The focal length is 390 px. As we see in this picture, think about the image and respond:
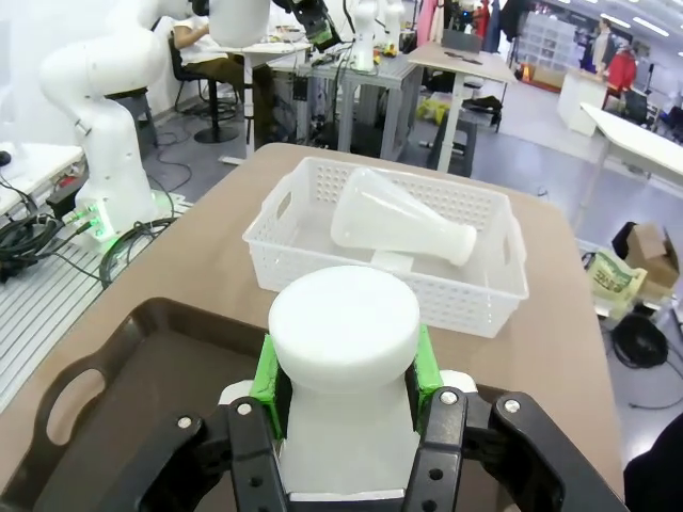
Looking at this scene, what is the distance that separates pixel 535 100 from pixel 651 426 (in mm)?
5401

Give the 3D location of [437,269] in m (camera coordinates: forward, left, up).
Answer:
(0.468, -0.116, -0.004)

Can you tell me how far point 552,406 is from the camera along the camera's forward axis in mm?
321

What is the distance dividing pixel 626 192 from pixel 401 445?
400.1cm

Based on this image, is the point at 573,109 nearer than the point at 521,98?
Yes

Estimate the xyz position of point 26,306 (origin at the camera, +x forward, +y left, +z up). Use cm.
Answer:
(53.7, 57.6, -7.4)

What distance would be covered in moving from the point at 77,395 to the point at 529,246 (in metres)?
0.596

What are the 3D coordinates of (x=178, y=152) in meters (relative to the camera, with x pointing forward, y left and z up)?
(2.656, 1.226, 0.855)

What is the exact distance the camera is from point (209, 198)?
566mm

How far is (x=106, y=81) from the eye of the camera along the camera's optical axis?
51.1 cm

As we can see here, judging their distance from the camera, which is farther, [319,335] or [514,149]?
[514,149]

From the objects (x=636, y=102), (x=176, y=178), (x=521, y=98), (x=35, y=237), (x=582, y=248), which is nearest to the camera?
(x=35, y=237)

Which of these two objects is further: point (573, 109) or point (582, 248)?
point (573, 109)

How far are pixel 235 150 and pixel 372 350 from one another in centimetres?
283.5

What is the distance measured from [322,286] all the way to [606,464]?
1.108 feet

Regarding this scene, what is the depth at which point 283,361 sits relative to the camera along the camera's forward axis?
0.376ft

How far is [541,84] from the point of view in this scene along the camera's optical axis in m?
5.631

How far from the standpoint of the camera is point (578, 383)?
343 millimetres

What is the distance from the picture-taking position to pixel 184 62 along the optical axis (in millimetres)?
2308

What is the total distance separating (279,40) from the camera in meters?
2.074

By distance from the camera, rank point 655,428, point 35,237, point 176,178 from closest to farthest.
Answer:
point 35,237 < point 655,428 < point 176,178

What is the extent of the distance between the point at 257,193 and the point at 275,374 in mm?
503

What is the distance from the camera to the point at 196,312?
0.353m
